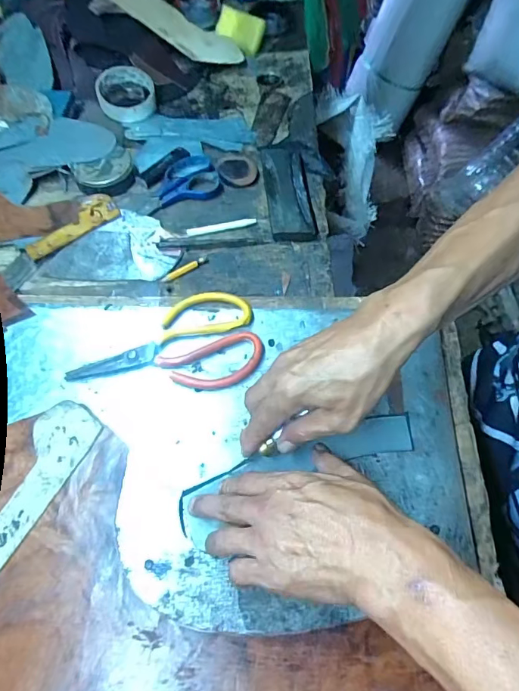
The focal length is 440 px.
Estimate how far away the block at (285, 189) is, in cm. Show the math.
Edges: (279, 147), (296, 241)
Actual size parallel to the image plane ≈ 12.3 cm
Size in pixels = √((296 − 279)² + (241 − 147)²) = 96 px
Distance = focal length × actual size / size in pixels = 440 × 12.3 / 96 = 56.4 cm
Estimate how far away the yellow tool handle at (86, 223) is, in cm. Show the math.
Edges: (25, 251), (114, 202)
Actual size parallel to the image plane ≈ 12.4 cm
Size in pixels = √((114 − 25)² + (251 − 202)²) = 102 px
Distance = focal length × actual size / size in pixels = 440 × 12.4 / 102 = 53.5 cm
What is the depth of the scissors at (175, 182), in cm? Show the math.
Edges: (137, 210), (223, 187)
Actual size parallel to the image plane ≈ 11.5 cm
Size in pixels = √((223 − 137)² + (210 − 187)²) = 89 px
Distance = focal length × actual size / size in pixels = 440 × 11.5 / 89 = 56.9 cm
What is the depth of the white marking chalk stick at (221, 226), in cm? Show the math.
Edges: (185, 234), (256, 221)
Actual size parallel to the image plane ≈ 9.0 cm
Size in pixels = √((256 − 185)² + (234 − 221)²) = 72 px
Distance = focal length × actual size / size in pixels = 440 × 9.0 / 72 = 55.0 cm
